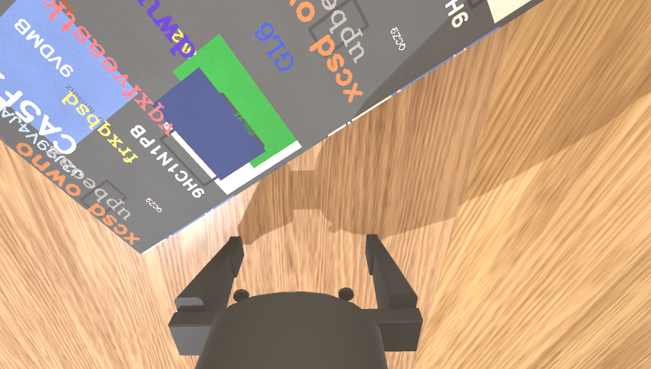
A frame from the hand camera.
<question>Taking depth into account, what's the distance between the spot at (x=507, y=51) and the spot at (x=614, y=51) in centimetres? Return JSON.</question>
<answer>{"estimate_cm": 4.4}</answer>
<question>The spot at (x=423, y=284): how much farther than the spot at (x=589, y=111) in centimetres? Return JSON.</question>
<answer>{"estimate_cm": 4.4}</answer>
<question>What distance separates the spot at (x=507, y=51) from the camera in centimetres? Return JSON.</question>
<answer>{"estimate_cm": 11.8}</answer>
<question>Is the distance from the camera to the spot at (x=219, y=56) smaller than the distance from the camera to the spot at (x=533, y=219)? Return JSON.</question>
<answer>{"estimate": true}</answer>
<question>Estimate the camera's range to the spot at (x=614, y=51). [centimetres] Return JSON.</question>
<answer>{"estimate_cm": 11.9}</answer>
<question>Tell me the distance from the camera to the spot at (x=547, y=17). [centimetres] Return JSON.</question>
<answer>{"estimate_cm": 11.2}</answer>
